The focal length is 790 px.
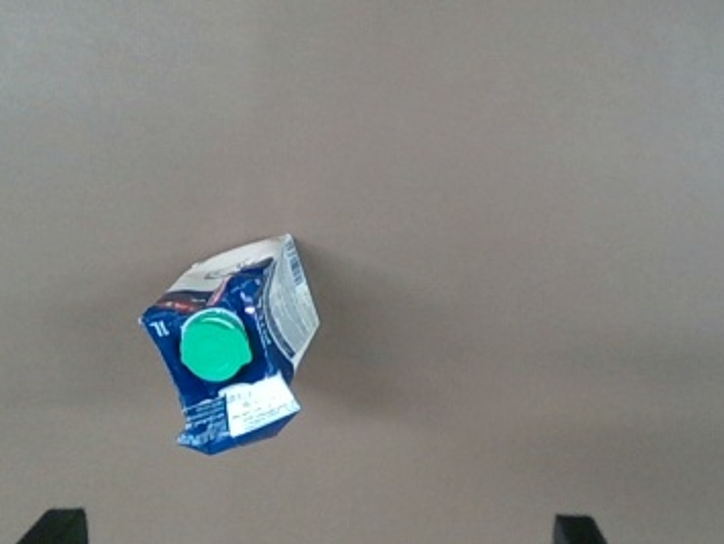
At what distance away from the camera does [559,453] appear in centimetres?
59.4

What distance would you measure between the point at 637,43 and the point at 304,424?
365mm

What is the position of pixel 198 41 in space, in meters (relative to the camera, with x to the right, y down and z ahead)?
(-0.113, -0.161, 0.547)

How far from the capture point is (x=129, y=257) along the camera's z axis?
1.876ft

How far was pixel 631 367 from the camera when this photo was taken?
1.913 feet

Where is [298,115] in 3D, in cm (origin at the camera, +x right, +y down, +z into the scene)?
(-4.4, -11.1, 55.5)

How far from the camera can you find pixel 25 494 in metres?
0.601

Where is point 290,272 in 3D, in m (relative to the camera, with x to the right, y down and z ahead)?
(-0.048, 0.000, 0.536)

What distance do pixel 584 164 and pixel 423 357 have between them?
18.2 centimetres

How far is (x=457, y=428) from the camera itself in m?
0.591

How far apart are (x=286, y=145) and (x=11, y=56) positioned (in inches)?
7.93

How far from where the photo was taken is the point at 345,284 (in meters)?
0.574

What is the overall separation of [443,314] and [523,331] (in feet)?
0.197

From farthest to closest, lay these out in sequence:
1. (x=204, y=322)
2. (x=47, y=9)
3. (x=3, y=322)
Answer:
(x=3, y=322) → (x=47, y=9) → (x=204, y=322)

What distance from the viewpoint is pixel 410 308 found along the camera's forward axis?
1.892 ft

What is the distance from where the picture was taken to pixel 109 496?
0.601 metres

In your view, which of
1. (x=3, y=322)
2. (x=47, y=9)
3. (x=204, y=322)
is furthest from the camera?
(x=3, y=322)

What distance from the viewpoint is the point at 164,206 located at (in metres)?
0.566

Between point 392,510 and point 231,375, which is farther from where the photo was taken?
point 392,510

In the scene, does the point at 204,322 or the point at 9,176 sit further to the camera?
the point at 9,176

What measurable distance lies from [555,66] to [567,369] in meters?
0.221

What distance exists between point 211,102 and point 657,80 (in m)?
0.316

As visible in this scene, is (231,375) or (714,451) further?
(714,451)
